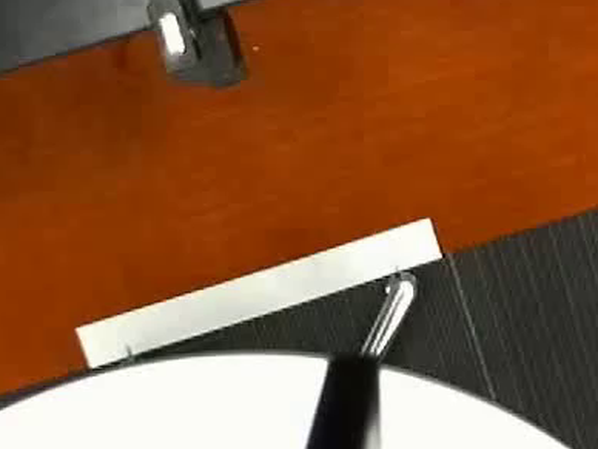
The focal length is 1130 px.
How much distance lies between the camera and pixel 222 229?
136.4 centimetres

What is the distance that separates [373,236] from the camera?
1.355 meters

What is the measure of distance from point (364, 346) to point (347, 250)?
12.2cm

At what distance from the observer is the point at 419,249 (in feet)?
4.444

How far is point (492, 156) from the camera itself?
1.347 meters

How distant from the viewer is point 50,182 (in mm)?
1363

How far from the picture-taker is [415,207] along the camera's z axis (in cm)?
135.6

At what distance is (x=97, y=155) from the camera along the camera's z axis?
1357mm

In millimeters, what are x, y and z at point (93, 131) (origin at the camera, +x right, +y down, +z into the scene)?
(-230, -105, 1355)

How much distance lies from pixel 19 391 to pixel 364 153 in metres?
0.495

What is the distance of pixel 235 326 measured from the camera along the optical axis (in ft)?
4.533

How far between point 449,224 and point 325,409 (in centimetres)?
123.1

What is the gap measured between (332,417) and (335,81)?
1.216 m

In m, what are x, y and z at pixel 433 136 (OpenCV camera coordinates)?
(0.162, -0.105, 1.344)

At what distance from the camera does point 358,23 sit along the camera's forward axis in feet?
4.356

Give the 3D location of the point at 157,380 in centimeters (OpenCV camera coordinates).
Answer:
(-7.5, 8.5, 63.1)
